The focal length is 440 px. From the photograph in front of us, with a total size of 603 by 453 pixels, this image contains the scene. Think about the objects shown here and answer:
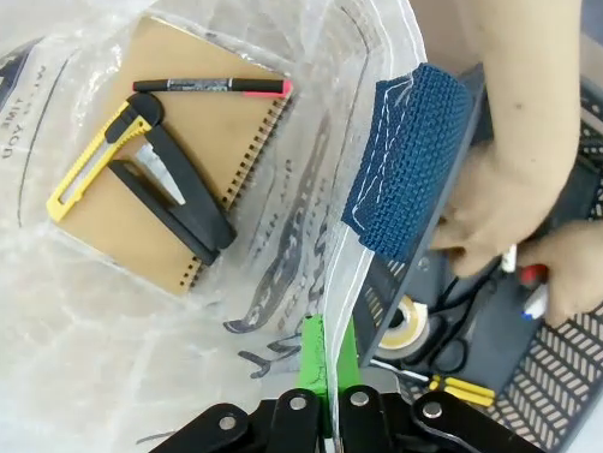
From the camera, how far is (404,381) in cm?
34.2

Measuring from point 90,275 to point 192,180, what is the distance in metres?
0.101

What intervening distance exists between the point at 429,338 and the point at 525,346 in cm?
10.1

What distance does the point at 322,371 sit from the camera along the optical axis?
0.387 feet

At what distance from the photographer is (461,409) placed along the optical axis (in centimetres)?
9.4

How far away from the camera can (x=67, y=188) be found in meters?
0.282

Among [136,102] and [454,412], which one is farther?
[136,102]

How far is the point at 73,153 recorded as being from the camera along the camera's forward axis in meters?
0.287

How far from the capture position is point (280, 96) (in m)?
0.278

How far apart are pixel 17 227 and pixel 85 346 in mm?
107

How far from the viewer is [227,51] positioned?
27.8 centimetres

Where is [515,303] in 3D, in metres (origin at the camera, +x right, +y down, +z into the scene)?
(0.189, 0.066, 0.348)

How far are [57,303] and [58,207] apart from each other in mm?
73

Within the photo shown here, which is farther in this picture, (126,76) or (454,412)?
(126,76)

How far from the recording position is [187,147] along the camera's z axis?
282 mm

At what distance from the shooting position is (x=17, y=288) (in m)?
0.239

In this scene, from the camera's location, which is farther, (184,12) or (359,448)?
(184,12)

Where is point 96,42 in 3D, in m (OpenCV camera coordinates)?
(-0.147, -0.135, 0.274)

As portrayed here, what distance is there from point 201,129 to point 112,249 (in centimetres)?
10.8

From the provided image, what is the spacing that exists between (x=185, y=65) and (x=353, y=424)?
25.9 cm

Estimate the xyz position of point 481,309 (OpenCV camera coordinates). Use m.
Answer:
(0.153, 0.069, 0.345)
